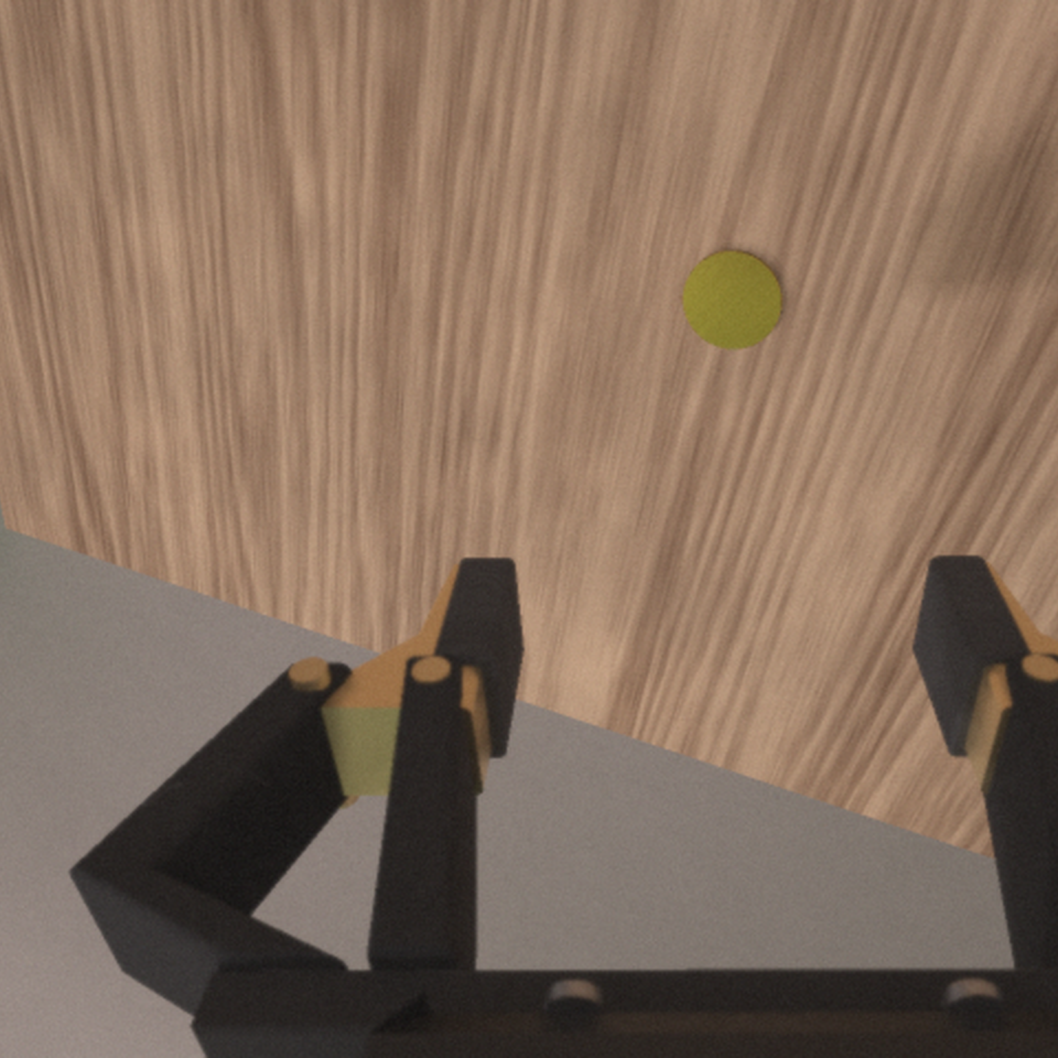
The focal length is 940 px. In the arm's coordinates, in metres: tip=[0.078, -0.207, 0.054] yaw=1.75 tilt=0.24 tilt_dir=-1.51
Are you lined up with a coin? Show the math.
Coin: pixel (732, 298)
Where the gripper would land: (793, 356)
Gap right in the image: about -0.016 m
Gap up in the image: about 0.014 m
Image right, in the arm's axes = (cos(yaw), sin(yaw)) = (cos(1.75), sin(1.75)) = (-0.178, 0.984)
Image up, in the arm's axes = (-sin(yaw), cos(yaw)) = (-0.984, -0.178)
Move = gap right * image right + gap up * image up = -0.016 * (-0.178, 0.984) + 0.014 * (-0.984, -0.178) = (-0.011, -0.018) m
Target = tip + move = (0.078, -0.207) + (-0.011, -0.018) = (0.067, -0.225) m
Distance to move = sqrt((-0.011)^2 + (-0.018)^2) = 0.021 m
Lined up (within 0.02 m)? 0.021 >= 0.02, so no
